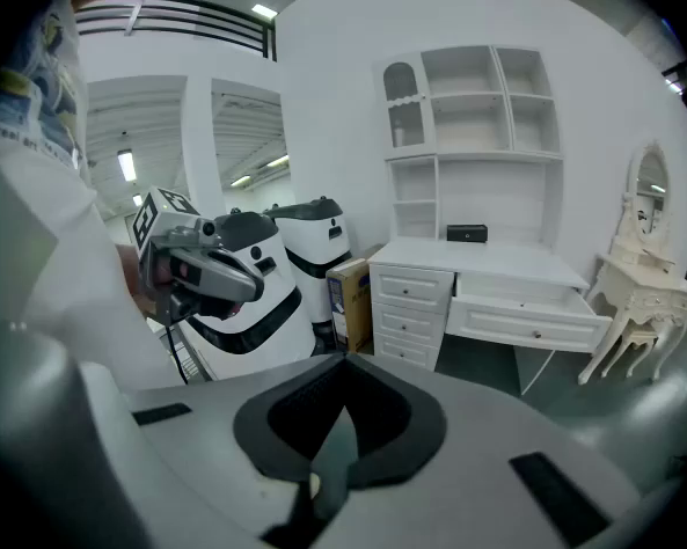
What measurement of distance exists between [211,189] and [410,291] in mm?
1195

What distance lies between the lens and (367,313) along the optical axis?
1.130m

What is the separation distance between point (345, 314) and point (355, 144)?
4.229 feet

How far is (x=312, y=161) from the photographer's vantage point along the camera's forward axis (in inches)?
58.28

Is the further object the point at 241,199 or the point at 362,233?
the point at 241,199

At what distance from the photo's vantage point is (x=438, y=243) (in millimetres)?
943

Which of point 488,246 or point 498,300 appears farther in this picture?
point 488,246

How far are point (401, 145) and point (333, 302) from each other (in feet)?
3.343

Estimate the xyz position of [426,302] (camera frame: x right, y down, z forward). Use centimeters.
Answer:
(38.9, 13.4, 76.6)

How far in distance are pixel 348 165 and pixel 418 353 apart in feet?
4.856

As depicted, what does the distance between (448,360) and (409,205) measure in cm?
113.2

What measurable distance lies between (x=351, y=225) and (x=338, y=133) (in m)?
0.801

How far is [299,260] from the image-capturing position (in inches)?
44.76

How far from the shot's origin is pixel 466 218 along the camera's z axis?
3.239ft

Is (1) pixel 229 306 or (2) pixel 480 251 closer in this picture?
(1) pixel 229 306

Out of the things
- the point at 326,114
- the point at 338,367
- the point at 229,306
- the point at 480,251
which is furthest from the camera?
the point at 326,114

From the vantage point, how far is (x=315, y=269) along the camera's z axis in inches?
44.83

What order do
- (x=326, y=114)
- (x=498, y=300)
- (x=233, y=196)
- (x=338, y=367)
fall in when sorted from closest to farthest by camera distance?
(x=338, y=367) → (x=498, y=300) → (x=326, y=114) → (x=233, y=196)

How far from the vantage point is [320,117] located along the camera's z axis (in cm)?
124.8

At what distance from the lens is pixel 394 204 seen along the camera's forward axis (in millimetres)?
1031

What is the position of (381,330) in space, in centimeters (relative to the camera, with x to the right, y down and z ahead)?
(22.6, 33.5, 100.1)

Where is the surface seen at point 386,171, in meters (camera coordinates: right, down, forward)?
(0.255, -0.619, 0.949)

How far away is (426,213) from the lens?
3.639ft
